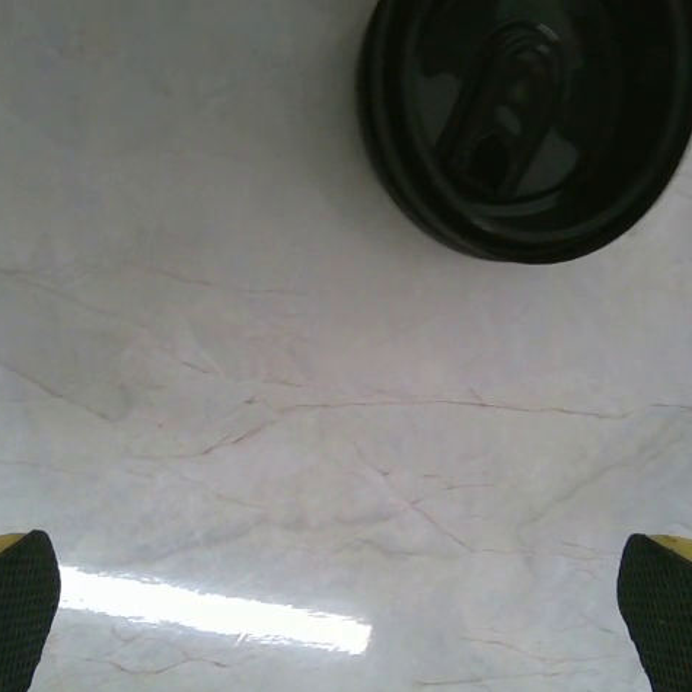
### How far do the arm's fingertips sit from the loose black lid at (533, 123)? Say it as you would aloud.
thirteen centimetres

